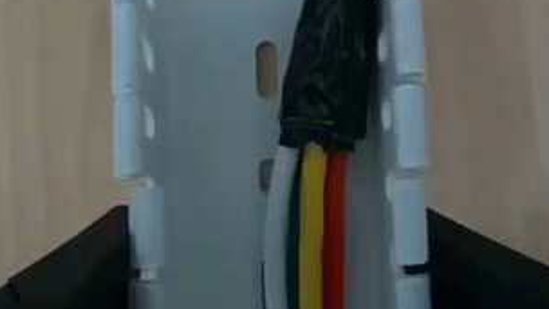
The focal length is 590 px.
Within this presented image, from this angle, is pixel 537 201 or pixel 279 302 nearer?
pixel 279 302

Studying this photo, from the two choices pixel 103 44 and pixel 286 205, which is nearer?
pixel 286 205

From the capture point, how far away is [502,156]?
0.133 meters

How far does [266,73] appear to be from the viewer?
0.123 meters

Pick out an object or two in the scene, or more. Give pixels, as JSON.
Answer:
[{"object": "cables", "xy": [313, 273]}]

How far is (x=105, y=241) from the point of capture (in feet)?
0.287

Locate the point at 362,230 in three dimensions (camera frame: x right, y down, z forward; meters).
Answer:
(0.016, 0.014, 0.110)

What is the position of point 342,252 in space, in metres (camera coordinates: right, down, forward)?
(0.011, 0.017, 0.104)

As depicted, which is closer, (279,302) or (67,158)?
(279,302)

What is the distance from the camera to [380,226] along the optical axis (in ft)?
0.353

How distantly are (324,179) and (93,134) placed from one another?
5.8cm

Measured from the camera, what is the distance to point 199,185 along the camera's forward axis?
118 mm

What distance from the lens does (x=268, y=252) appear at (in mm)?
107

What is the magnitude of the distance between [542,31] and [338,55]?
0.060 m

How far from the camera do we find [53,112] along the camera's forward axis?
13.1 centimetres

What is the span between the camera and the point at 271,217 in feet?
0.351

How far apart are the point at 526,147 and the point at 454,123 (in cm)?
1.6

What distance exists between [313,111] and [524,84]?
0.195 feet
